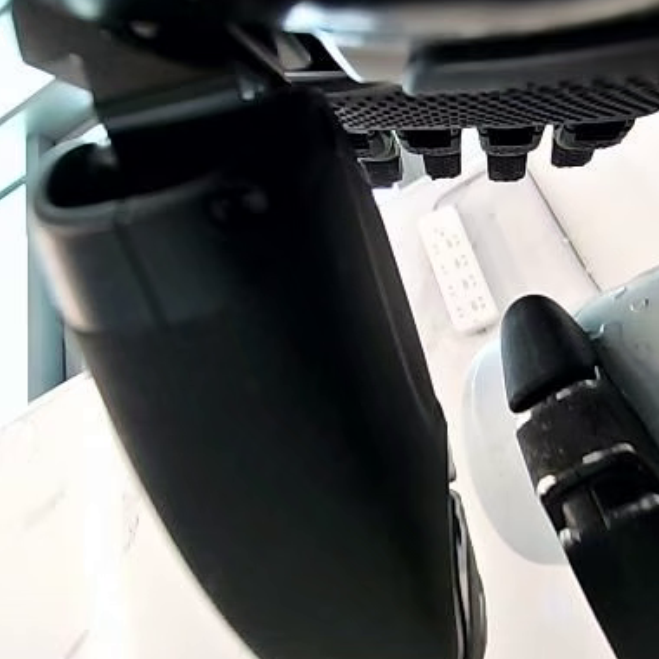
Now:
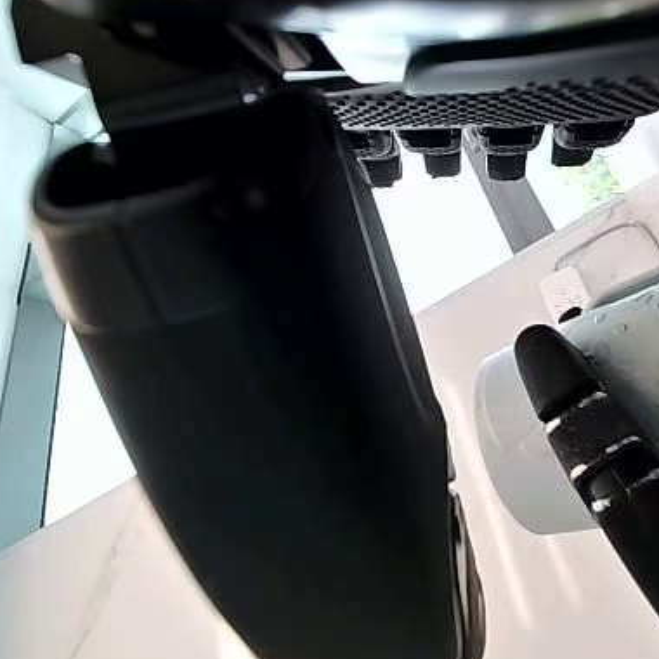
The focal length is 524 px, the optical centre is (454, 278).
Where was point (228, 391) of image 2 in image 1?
on the gripper
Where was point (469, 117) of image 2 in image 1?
on the gripper
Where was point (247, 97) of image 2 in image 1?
on the gripper
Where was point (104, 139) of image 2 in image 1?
on the gripper
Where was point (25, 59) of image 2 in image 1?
on the gripper
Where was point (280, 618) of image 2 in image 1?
on the gripper
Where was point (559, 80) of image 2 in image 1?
on the gripper
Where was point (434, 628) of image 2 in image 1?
on the gripper
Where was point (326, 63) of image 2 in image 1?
on the gripper
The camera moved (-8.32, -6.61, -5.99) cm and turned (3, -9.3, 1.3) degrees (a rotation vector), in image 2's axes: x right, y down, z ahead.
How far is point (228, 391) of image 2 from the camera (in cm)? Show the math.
Match in image 1: it moves with the camera, so can't triangulate
Depth by eye ≈ 5.2 cm
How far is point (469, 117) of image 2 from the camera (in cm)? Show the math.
Match in image 1: it moves with the camera, so can't triangulate
Depth by eye ≈ 8.4 cm
